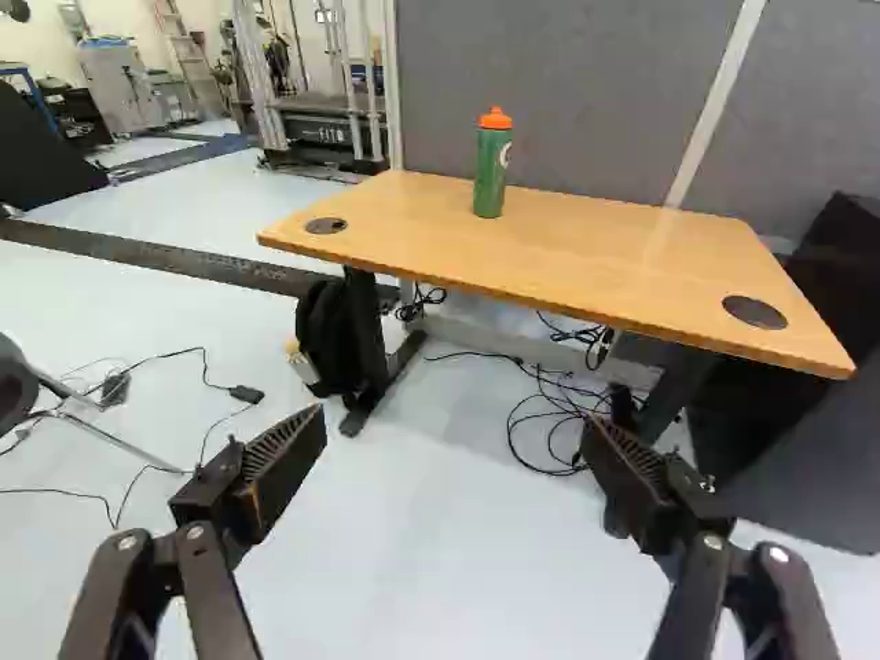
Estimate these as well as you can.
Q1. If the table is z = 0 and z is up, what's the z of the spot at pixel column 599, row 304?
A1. 0.0 in

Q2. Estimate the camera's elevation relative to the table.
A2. 11.9 in

